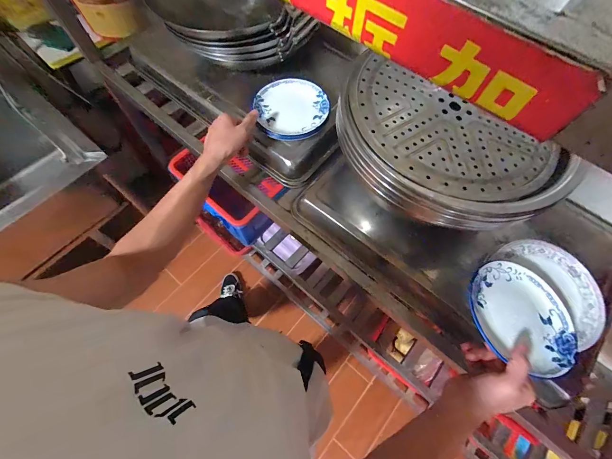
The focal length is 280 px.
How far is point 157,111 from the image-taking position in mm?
673

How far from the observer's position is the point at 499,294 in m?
0.419

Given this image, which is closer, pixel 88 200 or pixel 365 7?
pixel 365 7

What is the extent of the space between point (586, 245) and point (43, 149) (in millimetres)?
1596

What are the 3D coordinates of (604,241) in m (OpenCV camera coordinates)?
(0.539, 0.022, 0.506)

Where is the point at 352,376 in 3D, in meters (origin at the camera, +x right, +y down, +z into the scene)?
(0.215, 0.678, 1.289)

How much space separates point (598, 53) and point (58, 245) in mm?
1385

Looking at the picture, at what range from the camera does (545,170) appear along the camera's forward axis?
39.9 centimetres

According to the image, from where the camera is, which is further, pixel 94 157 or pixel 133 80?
pixel 94 157

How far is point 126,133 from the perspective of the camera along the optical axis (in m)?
1.126

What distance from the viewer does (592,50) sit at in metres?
0.122

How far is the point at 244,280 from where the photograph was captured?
1.412 m

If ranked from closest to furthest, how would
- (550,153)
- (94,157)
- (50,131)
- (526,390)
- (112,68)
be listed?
(526,390)
(550,153)
(112,68)
(94,157)
(50,131)

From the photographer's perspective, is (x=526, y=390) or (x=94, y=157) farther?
(x=94, y=157)

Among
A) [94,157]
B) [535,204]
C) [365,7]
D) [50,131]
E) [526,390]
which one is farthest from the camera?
[50,131]

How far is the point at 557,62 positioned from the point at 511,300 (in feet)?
1.288

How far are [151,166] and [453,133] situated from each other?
1332mm

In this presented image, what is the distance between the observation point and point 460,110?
429mm

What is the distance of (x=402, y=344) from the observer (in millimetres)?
1173

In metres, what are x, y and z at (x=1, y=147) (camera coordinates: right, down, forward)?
(-1.047, -0.281, 0.962)

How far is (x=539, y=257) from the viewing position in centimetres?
46.6

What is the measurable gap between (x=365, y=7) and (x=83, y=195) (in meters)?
1.194

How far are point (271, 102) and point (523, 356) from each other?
23.40 inches
